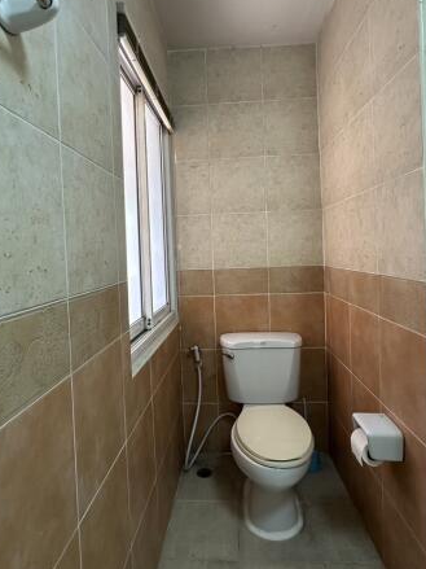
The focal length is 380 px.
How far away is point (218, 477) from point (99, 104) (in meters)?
1.86

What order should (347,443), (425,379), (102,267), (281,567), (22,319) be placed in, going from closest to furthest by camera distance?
(22,319) → (102,267) → (425,379) → (281,567) → (347,443)

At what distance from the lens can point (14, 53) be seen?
1.93 ft

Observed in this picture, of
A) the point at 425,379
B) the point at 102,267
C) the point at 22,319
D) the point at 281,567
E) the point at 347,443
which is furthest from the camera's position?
the point at 347,443

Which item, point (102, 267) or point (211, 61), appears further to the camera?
point (211, 61)

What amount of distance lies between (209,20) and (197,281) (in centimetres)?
137

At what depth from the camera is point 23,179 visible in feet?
2.04

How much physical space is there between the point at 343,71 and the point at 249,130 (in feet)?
1.97

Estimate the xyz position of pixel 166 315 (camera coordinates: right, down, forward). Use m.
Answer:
(-0.25, 0.15, 2.01)

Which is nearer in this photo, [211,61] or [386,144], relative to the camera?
[386,144]

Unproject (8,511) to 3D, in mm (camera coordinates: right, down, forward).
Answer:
(-304, 332, 585)

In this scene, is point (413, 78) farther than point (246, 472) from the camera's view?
No

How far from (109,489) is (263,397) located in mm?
1202

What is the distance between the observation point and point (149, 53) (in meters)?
1.58

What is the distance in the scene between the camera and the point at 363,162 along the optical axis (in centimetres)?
151

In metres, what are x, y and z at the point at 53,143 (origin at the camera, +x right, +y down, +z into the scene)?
(-0.31, -0.28, 0.72)

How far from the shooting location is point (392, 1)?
1163 mm

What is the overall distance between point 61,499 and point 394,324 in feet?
3.64

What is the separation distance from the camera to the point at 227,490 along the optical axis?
1.95 meters

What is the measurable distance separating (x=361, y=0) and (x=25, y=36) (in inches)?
54.2

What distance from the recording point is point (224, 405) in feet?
7.35

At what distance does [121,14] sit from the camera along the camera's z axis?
1127 mm

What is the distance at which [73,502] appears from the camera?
2.60ft
